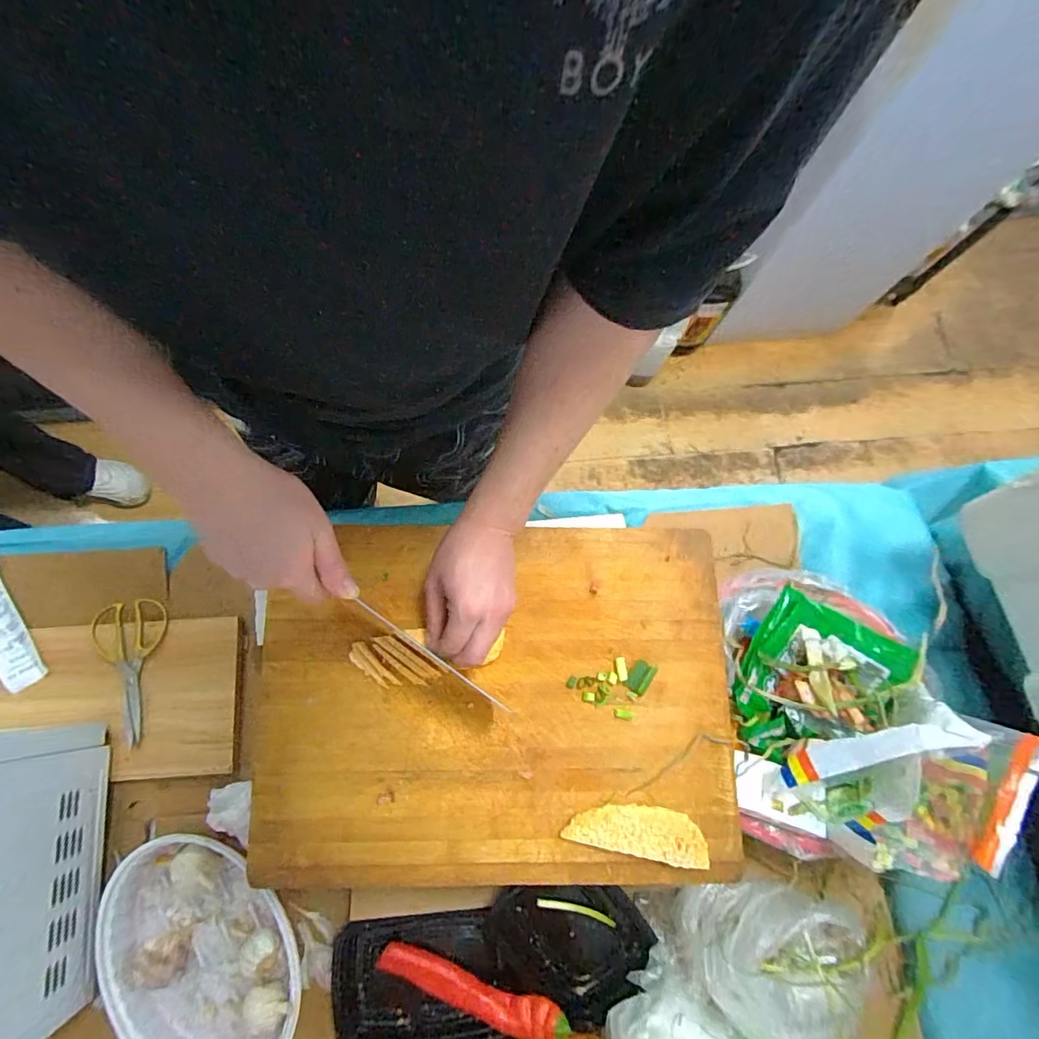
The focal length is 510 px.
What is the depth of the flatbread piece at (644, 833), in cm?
46.0
